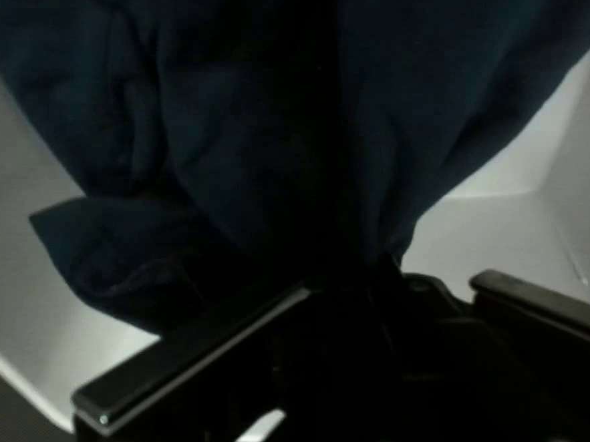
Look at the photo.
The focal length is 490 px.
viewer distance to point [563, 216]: 0.289m
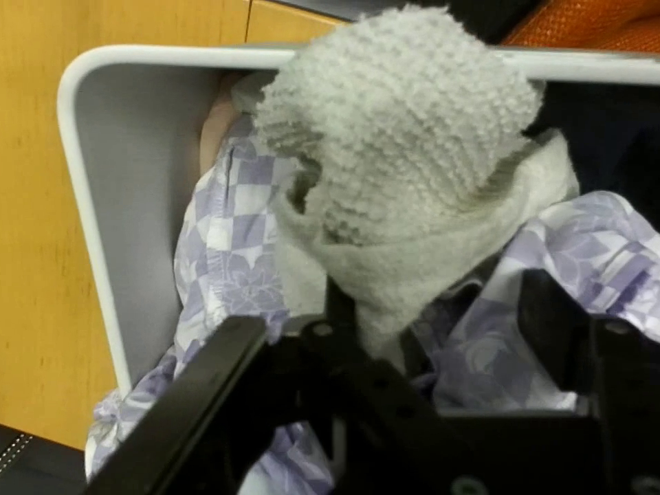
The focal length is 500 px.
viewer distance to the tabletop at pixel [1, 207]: 0.418m
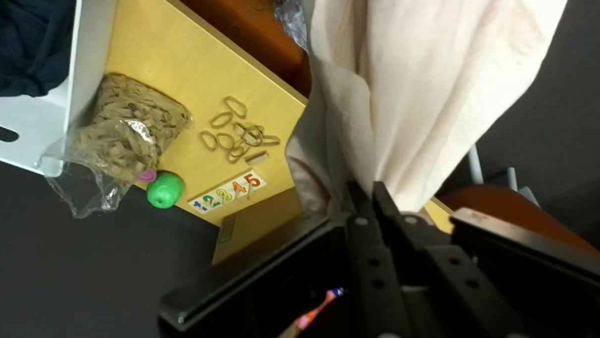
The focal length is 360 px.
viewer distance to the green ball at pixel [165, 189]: 0.811m
